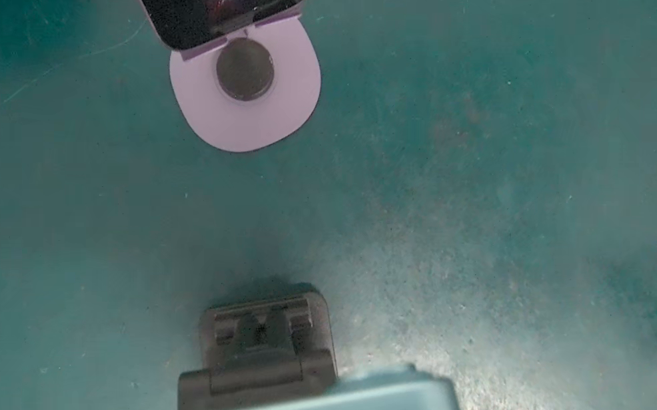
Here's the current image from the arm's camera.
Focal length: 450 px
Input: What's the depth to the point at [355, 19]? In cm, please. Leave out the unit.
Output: 26.4
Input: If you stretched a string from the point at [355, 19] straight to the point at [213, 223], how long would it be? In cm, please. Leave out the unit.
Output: 13.8
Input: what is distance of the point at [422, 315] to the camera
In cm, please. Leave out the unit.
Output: 25.3
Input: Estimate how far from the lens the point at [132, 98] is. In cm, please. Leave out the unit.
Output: 24.5
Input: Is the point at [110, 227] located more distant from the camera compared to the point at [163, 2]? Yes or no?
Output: yes
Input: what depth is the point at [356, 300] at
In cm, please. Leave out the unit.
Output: 25.0
